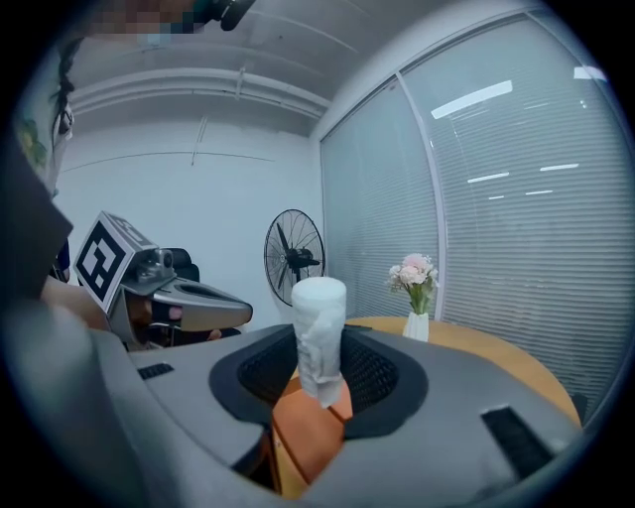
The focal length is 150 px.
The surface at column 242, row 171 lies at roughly 1.42 m from the camera.
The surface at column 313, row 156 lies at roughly 1.70 m from the camera.
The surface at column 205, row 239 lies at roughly 1.27 m from the camera.
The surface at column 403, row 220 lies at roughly 0.81 m from the camera.
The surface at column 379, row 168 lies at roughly 0.92 m from the camera.
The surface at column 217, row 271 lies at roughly 1.33 m from the camera.
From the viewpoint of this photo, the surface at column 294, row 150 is 1.69 m away.
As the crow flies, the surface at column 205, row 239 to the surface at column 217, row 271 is 0.34 m.
